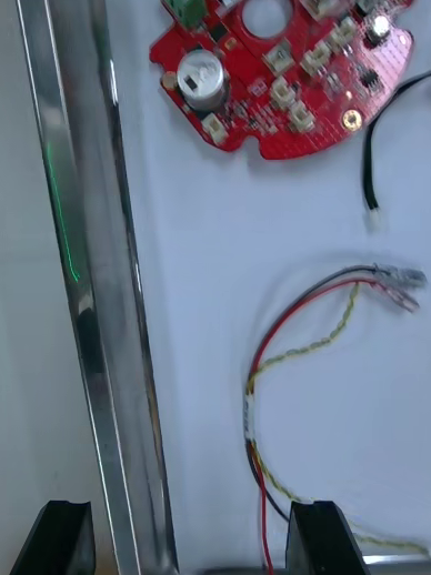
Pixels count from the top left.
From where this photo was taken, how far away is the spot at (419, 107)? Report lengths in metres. approx. 0.175m
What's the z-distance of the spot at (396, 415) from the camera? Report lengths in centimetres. approx. 20.8cm
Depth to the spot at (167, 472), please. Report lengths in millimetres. approx. 215mm
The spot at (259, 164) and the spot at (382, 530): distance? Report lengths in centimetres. approx. 19.2cm
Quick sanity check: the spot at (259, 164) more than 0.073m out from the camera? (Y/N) Y
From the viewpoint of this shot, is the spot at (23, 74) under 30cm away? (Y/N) Y
